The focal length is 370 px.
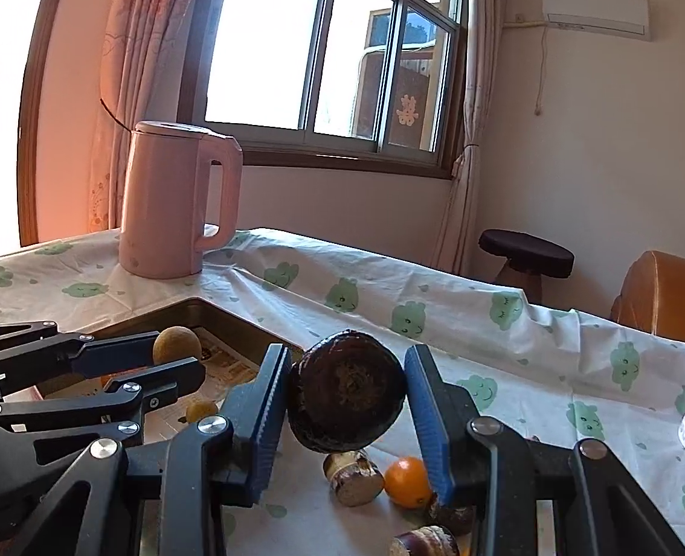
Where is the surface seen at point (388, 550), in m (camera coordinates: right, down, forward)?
(0.027, 0.165, 0.179)

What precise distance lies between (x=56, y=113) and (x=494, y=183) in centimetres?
253.4

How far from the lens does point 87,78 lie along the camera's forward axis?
0.781m

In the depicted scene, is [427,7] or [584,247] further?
[584,247]

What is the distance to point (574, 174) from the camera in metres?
2.008

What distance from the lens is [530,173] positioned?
7.274ft

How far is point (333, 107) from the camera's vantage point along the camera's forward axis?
5.386ft

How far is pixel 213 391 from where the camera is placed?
0.296m

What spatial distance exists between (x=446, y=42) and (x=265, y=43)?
4.486 ft

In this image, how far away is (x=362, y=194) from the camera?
1.810 metres

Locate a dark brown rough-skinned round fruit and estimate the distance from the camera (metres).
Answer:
(347, 398), 0.108 metres

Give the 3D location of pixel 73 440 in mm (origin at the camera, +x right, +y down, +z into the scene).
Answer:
(-89, 56, 90)

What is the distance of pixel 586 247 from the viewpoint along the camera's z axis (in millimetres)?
2028

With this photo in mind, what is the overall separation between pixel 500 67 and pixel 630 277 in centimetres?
171.7

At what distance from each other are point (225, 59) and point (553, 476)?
1.488m

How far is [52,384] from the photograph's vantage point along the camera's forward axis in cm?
23.0

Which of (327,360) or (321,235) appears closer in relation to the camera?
(327,360)
